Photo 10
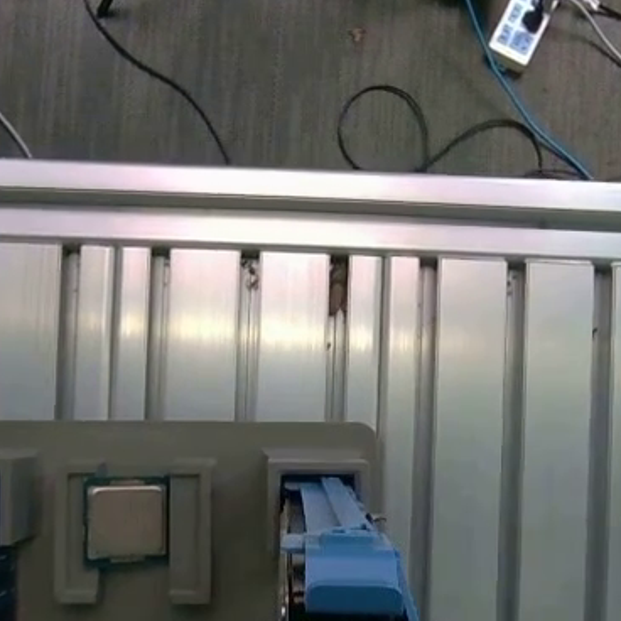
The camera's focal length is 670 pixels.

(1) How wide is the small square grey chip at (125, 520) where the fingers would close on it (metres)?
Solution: 0.032 meters.
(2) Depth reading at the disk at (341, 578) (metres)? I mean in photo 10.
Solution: 0.125 meters.
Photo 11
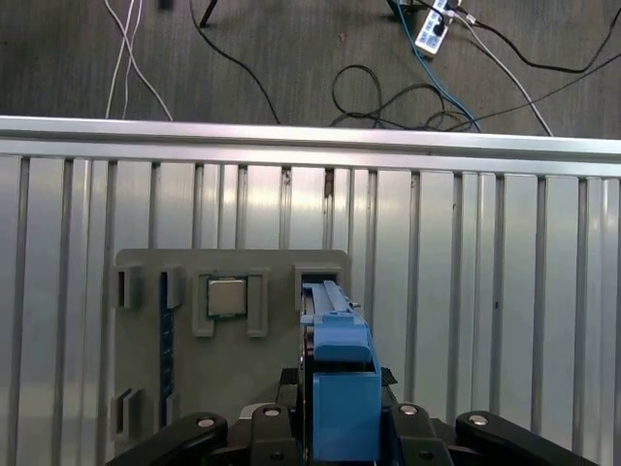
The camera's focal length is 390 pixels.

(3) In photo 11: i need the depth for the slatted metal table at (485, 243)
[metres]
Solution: 0.358 meters.
